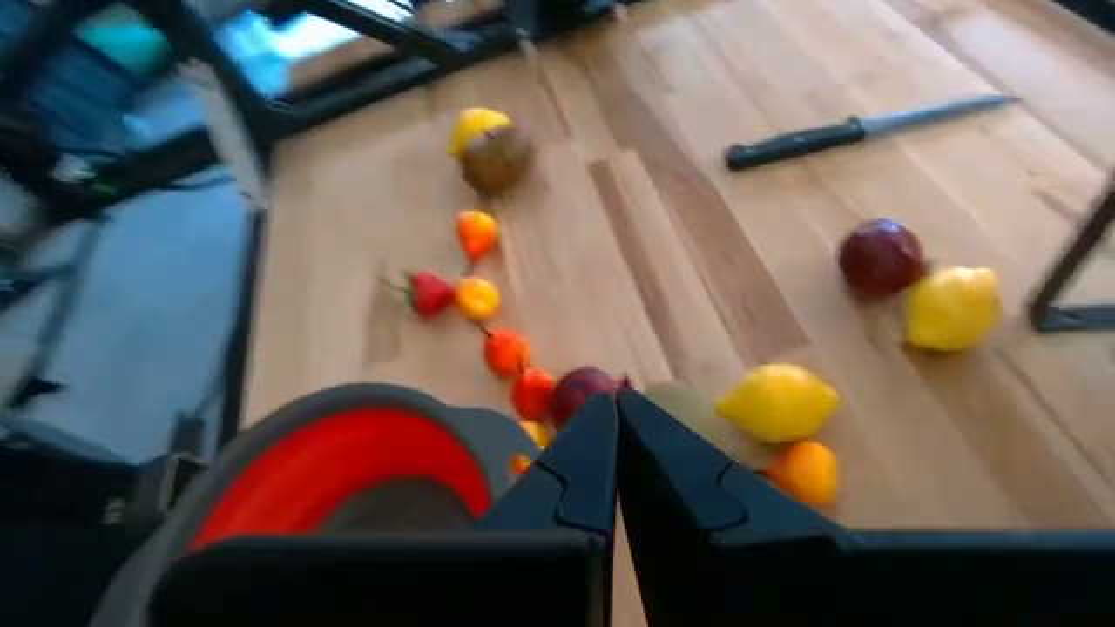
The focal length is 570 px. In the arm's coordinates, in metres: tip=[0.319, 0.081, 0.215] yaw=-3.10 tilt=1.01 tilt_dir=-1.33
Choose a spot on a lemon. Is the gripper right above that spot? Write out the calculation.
Lemon: at (777, 401)
Where the gripper would land: (724, 599)
Gap right in the image ≈ 0.045 m
Gap up in the image ≈ 0.090 m
Image right, in the arm's axes = (cos(yaw), sin(yaw)) = (cos(-3.10), sin(-3.10)) = (-0.999, -0.042)
Image up, in the arm's axes = (-sin(yaw), cos(yaw)) = (0.042, -0.999)
Move = gap right · image right + gap up · image up = 0.045 · (-0.999, -0.042) + 0.090 · (0.042, -0.999) = (-0.041, -0.092) m
Goal = tip + move = (0.319, 0.081) + (-0.041, -0.092) = (0.278, -0.011) m
Length of the move = √((-0.041)² + (-0.092)²) = 0.101 m
Lined up (within 0.02 m)? 0.101 ≥ 0.02, so no
